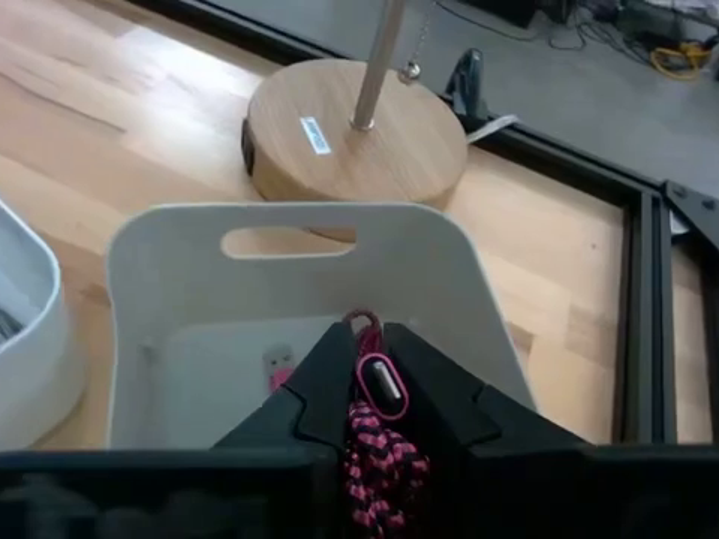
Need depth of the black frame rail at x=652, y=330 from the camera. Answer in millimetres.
around 284 mm
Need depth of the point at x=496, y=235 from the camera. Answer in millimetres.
around 321 mm
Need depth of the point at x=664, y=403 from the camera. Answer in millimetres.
around 254 mm
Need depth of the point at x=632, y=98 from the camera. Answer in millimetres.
around 2256 mm
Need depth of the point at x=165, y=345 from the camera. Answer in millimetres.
around 225 mm
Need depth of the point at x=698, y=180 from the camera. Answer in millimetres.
around 1980 mm
